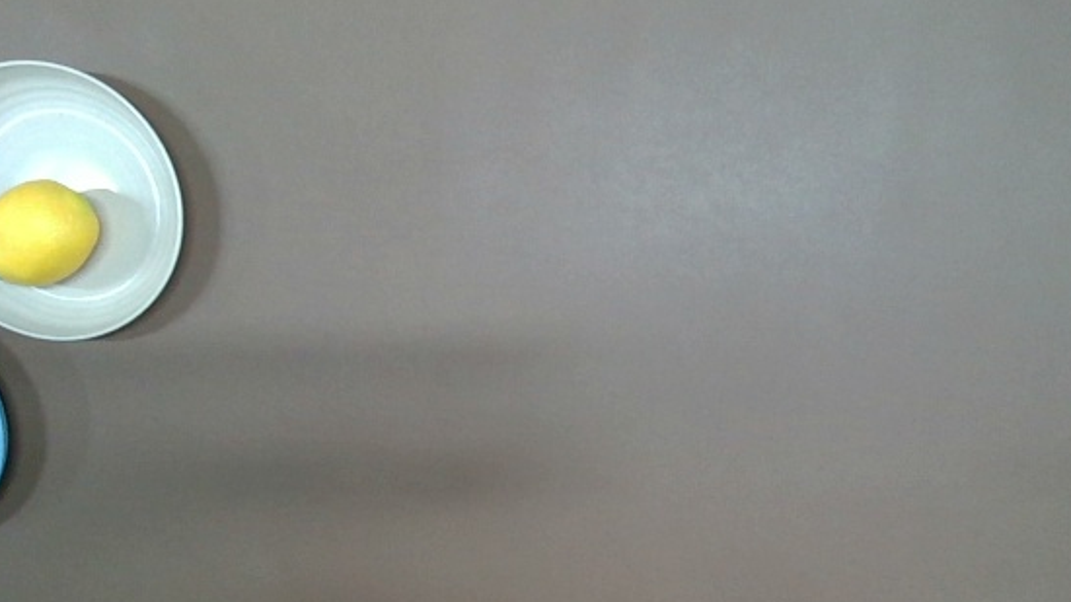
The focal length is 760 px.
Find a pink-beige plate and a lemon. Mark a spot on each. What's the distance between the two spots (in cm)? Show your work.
Pink-beige plate: pixel (67, 115), depth ~ 55.0 cm
Lemon: pixel (37, 234), depth ~ 50.9 cm
Gap in the image plane ~ 9.7 cm
Depth gap = 55.0 - 50.9 = 4.1 cm
Straight-line distance = sqrt(gap in the image plane**2 + depth gap**2) = sqrt(9.7**2 + 4.1**2) = 10.5 cm
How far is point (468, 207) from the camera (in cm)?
56.9
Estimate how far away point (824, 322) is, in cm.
58.4
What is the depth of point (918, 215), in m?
0.569
